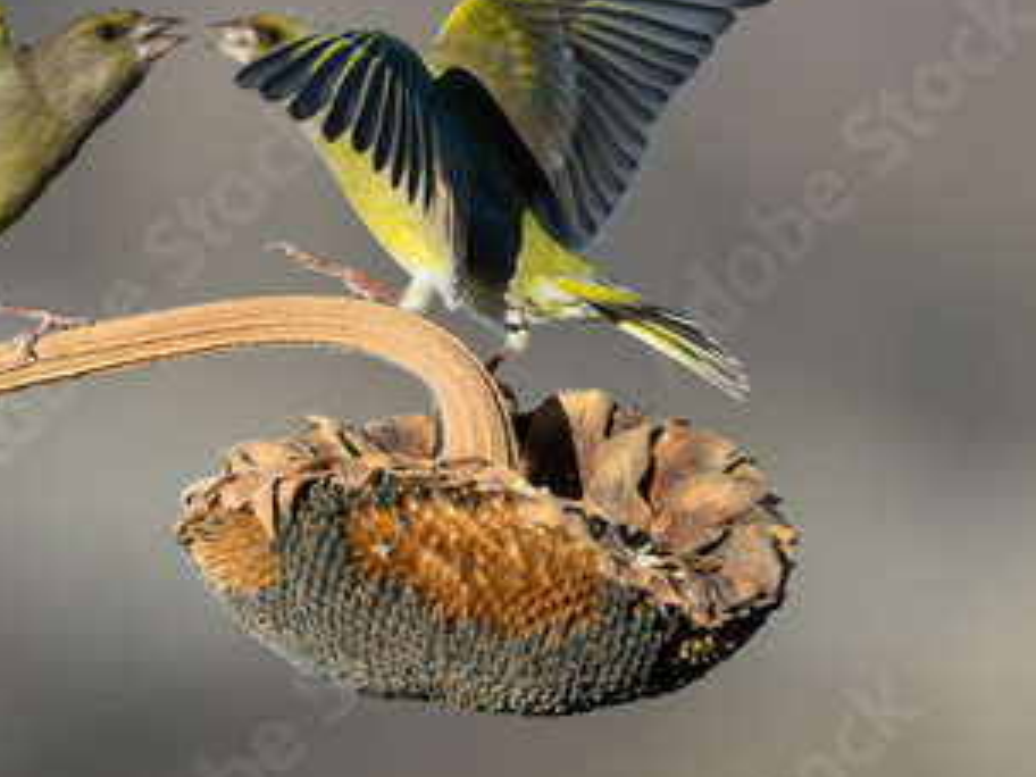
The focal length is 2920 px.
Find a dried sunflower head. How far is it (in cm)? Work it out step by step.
Pixel: (499, 557)
Endpoints: (185, 550), (792, 564)
Size in pixels = sqrt((792 - 185)^2 + (564 - 550)^2) = 607 px
Physical size: about 12.8 cm
Distance = focal length * physical size / size in pixels = 2920 * 12.8 / 607 = 61.6 cm
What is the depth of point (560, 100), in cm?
82.2
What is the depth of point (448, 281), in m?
0.78
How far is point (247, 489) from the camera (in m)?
0.62
